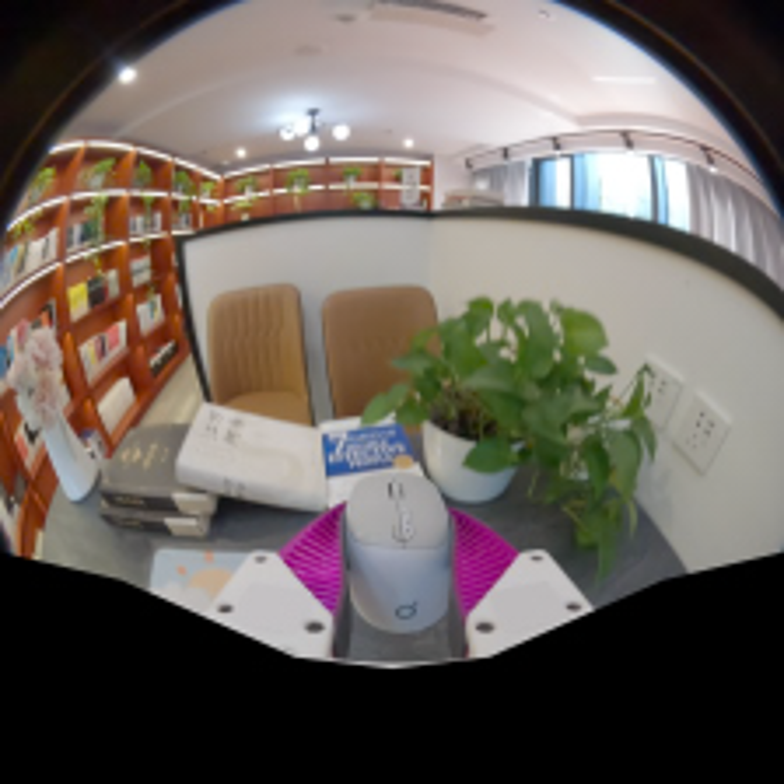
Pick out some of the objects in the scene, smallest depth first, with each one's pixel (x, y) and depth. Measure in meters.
1. potted green plant: [495, 390]; 0.211 m
2. white book: [225, 453]; 0.361 m
3. white flower vase: [446, 453]; 0.362 m
4. blue book: [355, 449]; 0.466 m
5. brown chair: [365, 330]; 0.967 m
6. brown chair: [253, 337]; 1.125 m
7. gray curtain: [509, 180]; 2.825 m
8. potted green plant: [299, 180]; 3.338 m
9. potted green plant: [351, 173]; 3.436 m
10. potted green plant: [362, 201]; 3.682 m

